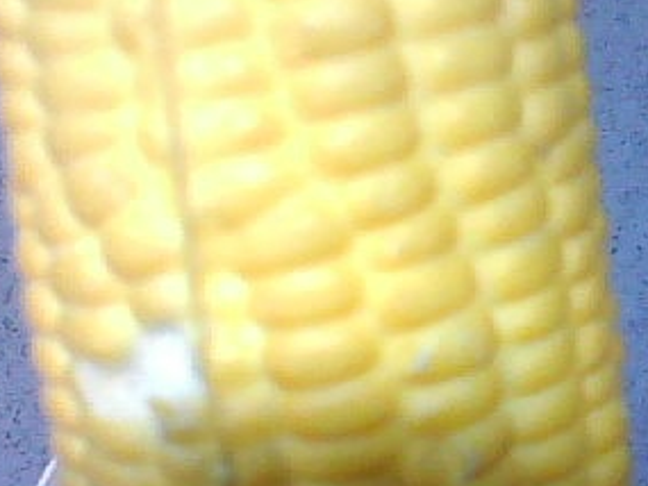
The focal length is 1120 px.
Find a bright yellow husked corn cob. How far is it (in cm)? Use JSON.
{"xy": [289, 57], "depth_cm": 7.2}
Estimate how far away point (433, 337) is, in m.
0.08
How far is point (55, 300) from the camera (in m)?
0.08
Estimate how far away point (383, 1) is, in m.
0.07
